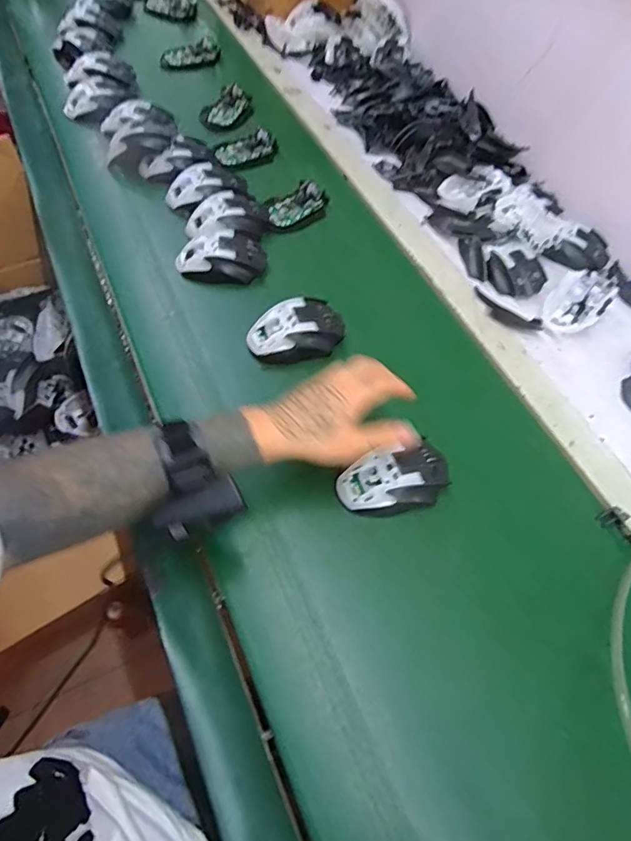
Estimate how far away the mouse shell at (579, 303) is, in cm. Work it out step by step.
Opposite edges: (543, 302), (613, 302)
Actual size ≈ 9.3 cm
Size in the image = 613 - 543 = 70 px
Focal length ≈ 490 px
Depth = focal length · actual size / size in the image = 490 · 9.3 / 70 = 65.1 cm
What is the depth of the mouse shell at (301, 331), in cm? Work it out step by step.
Opposite edges: (245, 342), (344, 323)
Actual size ≈ 12.2 cm
Size in the image = √((344 - 245)² + (342 - 323)²) = 101 px
Depth = focal length · actual size / size in the image = 490 · 12.2 / 101 = 59.2 cm
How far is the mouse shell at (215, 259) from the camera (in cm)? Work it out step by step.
Opposite edges: (175, 259), (267, 262)
Actual size ≈ 12.2 cm
Size in the image = √((267 - 175)² + (262 - 259)²) = 92 px
Depth = focal length · actual size / size in the image = 490 · 12.2 / 92 = 65.0 cm
